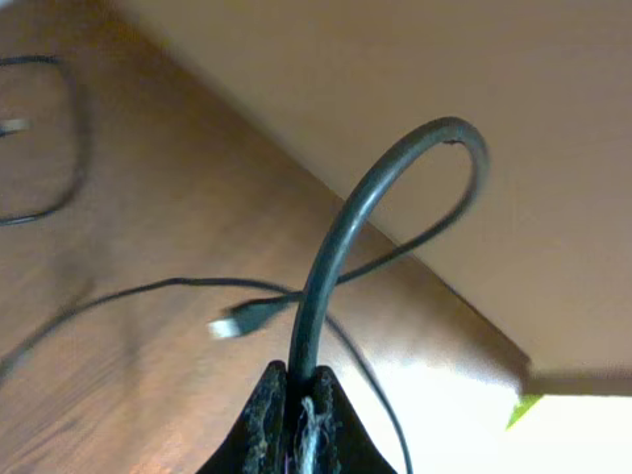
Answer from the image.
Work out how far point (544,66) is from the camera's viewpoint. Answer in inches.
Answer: Approx. 11.4 inches
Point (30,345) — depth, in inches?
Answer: Approx. 16.2 inches
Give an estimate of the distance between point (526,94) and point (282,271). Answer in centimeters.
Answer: Approx. 31.2 centimeters
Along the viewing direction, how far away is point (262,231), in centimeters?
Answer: Approx. 52.1 centimeters
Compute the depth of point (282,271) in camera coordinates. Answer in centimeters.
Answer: Approx. 51.1 centimeters
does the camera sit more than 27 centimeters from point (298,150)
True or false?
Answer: True
